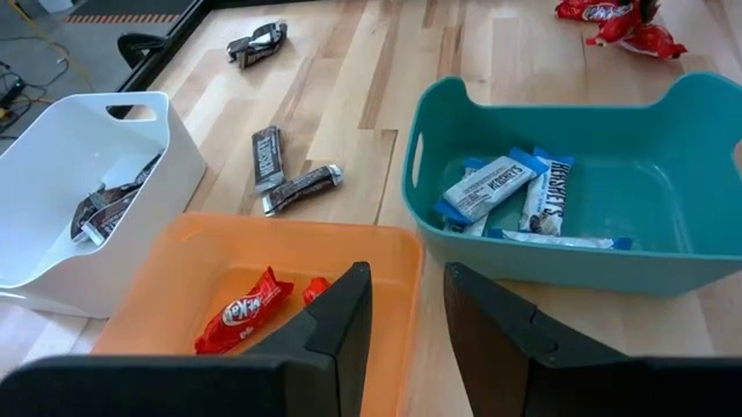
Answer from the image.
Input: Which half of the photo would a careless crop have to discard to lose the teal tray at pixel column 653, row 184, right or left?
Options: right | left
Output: right
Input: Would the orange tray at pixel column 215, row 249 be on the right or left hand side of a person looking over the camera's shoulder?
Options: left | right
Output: left
